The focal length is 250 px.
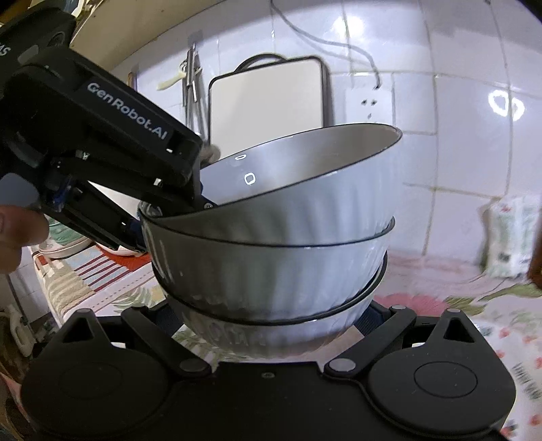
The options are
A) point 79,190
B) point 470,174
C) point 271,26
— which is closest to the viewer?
point 79,190

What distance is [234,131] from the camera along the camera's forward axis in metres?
0.499

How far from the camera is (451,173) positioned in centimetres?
34.0

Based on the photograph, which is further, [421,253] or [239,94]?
[239,94]

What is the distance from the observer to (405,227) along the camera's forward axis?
1.380ft

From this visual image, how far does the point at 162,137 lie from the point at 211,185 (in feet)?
0.201

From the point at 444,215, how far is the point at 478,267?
0.125m

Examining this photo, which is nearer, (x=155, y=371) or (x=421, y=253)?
(x=155, y=371)

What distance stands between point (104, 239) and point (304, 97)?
403mm

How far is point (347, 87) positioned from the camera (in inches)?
14.91

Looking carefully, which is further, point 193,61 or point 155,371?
point 193,61

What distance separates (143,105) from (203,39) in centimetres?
61.1

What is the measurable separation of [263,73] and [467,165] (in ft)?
1.369

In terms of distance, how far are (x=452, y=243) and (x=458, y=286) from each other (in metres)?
0.101

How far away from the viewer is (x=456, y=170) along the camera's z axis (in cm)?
33.3

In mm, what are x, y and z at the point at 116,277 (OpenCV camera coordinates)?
(-287, 80, 417)

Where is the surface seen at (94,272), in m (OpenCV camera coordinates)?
(-0.365, 0.078, 0.438)

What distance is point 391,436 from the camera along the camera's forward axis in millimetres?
33

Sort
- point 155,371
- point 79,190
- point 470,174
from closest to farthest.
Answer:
point 155,371
point 79,190
point 470,174

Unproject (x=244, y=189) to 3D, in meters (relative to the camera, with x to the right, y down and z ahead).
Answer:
(-0.013, -0.027, 0.147)

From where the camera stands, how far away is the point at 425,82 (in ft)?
0.994

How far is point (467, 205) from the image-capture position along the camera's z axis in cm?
33.9

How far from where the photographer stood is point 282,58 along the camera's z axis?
0.408 m
